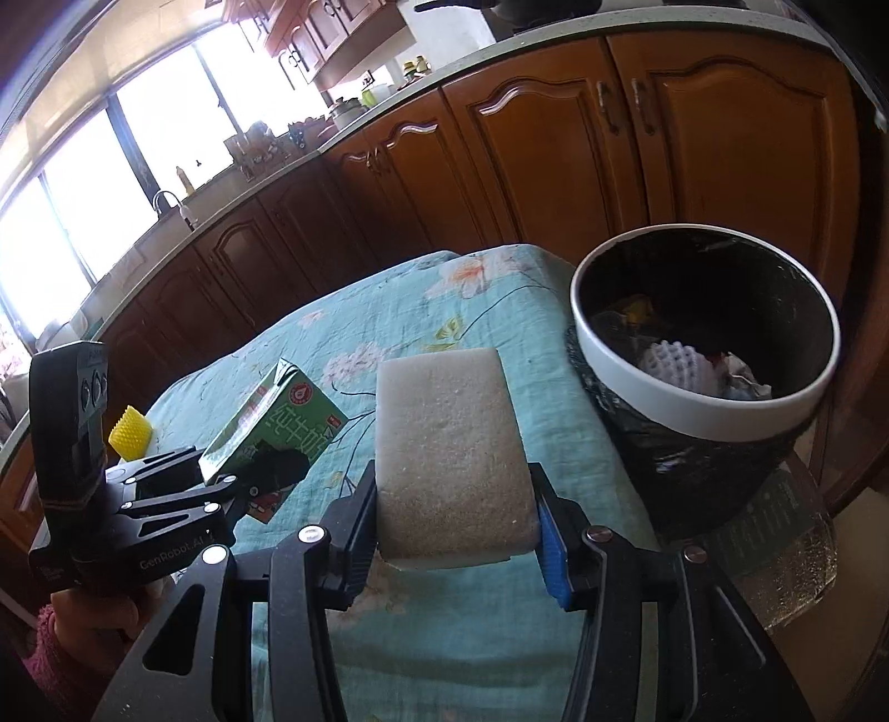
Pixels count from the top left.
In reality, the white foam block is 4.9 centimetres wide.
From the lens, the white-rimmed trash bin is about 12.4 centimetres away.
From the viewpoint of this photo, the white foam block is 10.9 centimetres away.
